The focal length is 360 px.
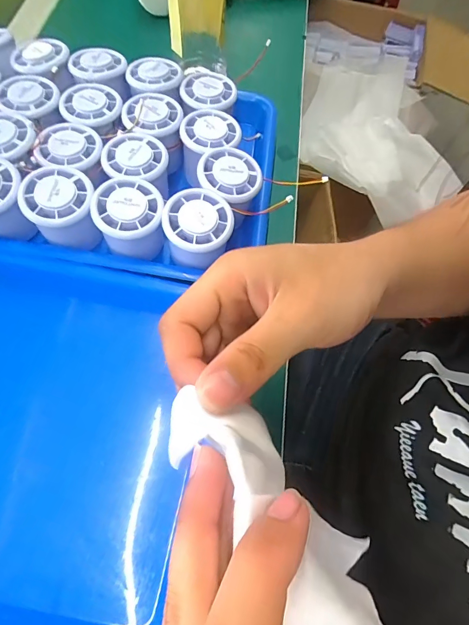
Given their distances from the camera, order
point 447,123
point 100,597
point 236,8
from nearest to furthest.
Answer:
1. point 100,597
2. point 236,8
3. point 447,123

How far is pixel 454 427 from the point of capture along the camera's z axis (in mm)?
266

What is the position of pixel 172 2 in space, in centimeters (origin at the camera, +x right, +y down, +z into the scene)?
(-6.1, -30.2, 35.4)

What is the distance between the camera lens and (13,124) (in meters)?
0.31

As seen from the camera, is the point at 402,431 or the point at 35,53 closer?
the point at 402,431

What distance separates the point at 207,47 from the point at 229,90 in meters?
0.11

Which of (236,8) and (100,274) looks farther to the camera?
(236,8)

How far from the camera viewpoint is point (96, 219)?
28.2 cm

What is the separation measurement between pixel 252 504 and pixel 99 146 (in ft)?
1.02

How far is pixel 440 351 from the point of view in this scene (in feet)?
1.04

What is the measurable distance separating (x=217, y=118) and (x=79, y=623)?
1.295ft

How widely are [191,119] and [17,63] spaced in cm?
17.7

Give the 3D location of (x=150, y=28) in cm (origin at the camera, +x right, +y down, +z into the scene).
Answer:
(-11.4, -38.6, 49.2)

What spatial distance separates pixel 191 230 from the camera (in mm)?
284

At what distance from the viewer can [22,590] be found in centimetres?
22.9

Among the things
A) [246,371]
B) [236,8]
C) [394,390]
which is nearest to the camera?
[246,371]

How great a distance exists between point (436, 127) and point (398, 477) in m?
1.09

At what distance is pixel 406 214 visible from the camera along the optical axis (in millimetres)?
737

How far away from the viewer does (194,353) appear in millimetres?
173

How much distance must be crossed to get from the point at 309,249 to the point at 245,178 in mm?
153

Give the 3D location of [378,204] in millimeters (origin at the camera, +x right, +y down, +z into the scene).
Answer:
(292, -219, 736)

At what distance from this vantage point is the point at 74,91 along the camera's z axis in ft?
1.11

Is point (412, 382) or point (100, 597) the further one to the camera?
point (412, 382)
